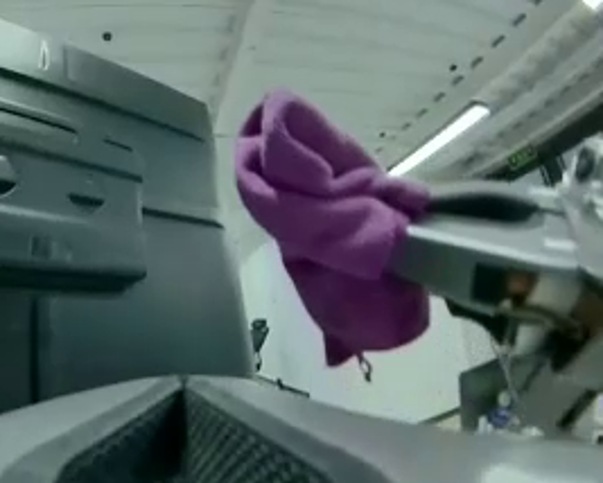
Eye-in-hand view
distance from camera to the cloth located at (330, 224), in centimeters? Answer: 16.6 cm.
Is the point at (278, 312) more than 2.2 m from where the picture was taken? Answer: Yep.
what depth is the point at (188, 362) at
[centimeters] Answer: 33.9 cm.
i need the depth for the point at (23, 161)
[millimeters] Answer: 166 mm.
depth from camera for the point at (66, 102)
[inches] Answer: 11.3 in.
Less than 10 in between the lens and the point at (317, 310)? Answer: Yep.
